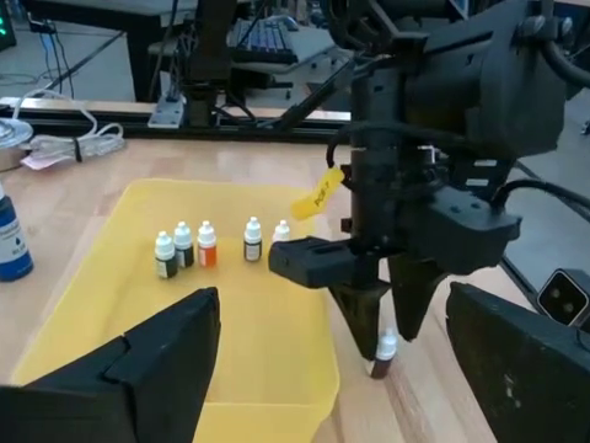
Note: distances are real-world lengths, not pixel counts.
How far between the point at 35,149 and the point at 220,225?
31.2 centimetres

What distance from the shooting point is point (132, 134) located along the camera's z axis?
0.646 metres

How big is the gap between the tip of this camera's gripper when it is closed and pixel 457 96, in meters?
0.149

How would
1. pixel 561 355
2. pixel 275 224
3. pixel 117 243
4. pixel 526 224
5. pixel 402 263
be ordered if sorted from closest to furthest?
pixel 561 355 → pixel 402 263 → pixel 117 243 → pixel 275 224 → pixel 526 224

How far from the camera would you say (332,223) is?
496 millimetres

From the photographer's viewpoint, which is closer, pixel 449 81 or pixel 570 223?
pixel 449 81

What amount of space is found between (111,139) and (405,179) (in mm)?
498

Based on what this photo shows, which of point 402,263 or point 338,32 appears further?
point 402,263

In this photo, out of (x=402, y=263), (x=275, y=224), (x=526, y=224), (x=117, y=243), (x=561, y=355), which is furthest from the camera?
(x=526, y=224)

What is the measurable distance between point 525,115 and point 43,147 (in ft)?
1.898

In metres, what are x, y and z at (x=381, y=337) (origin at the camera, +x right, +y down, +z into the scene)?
(0.066, 0.089, 0.304)

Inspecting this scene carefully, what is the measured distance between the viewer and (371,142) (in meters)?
0.257

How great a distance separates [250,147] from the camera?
26.26 inches

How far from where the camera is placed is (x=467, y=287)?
0.326 feet

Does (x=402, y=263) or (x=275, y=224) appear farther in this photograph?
(x=275, y=224)

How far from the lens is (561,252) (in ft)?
6.775

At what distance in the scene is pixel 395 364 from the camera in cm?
33.0

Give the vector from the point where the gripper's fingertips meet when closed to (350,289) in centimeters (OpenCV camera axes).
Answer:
(2.7, 2.5, 15.2)

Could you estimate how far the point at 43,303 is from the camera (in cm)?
34.6

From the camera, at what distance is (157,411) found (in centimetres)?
6.9

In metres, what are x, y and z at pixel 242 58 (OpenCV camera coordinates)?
(-0.114, -0.355, 0.869)

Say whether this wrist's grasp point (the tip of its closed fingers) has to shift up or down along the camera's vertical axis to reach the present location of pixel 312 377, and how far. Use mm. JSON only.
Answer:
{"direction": "down", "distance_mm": 103}

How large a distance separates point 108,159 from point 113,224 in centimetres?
25.5

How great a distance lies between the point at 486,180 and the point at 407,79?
621 millimetres

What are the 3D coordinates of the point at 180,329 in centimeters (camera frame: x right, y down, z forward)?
(-2.3, 2.1, 7.8)

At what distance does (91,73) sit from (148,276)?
3.049 meters

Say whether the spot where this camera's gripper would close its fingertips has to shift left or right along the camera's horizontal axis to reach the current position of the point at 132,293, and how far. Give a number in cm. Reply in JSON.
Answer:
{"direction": "left", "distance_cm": 16.1}
